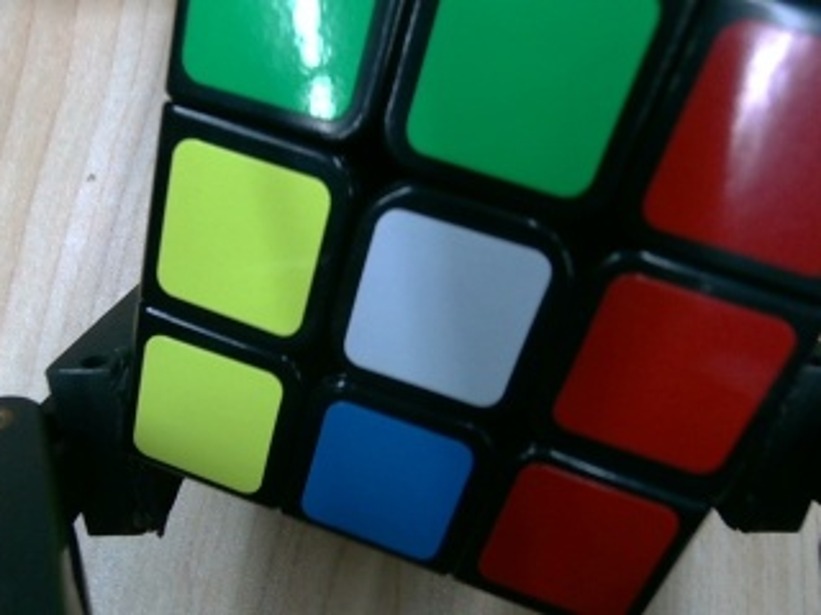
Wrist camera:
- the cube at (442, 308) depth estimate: 4.4 cm
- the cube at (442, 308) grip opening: 1.4 cm
